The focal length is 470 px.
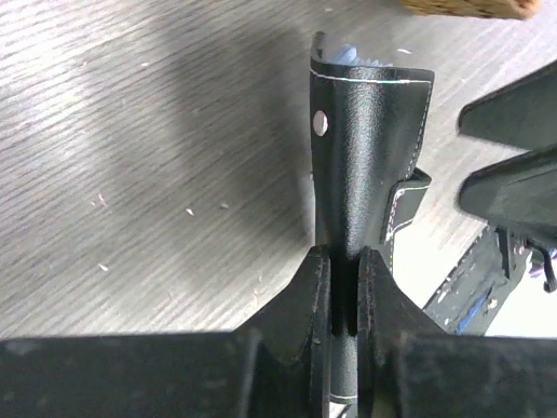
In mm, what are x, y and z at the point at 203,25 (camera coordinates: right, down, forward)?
(-25, -64, 166)

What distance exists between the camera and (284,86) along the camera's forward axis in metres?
0.196

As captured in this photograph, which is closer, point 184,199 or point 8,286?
point 8,286

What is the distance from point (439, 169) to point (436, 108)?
4.1 cm

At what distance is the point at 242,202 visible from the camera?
19.5 cm

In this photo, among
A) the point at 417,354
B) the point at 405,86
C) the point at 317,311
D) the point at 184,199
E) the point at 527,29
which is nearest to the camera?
the point at 417,354

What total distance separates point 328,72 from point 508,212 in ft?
0.263

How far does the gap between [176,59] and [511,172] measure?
117mm

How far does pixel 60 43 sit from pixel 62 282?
2.82 inches

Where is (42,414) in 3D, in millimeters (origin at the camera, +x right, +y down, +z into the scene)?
(-15, 13, 33)

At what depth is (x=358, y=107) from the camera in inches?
4.65

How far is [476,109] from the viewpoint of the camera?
19.3 cm

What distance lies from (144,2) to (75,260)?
8.4 cm

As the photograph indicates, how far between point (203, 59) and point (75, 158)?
2.14 inches

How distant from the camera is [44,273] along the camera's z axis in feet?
0.501

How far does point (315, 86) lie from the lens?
4.89 inches

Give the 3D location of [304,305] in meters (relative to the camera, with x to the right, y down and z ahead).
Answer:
(0.006, 0.020, 0.096)

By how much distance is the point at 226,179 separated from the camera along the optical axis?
0.616 feet

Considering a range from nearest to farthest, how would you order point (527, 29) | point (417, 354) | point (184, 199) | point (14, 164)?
point (417, 354)
point (14, 164)
point (184, 199)
point (527, 29)

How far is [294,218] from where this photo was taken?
0.217m

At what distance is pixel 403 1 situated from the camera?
21.5cm

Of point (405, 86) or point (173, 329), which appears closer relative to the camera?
point (405, 86)

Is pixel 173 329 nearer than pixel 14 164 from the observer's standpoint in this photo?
No
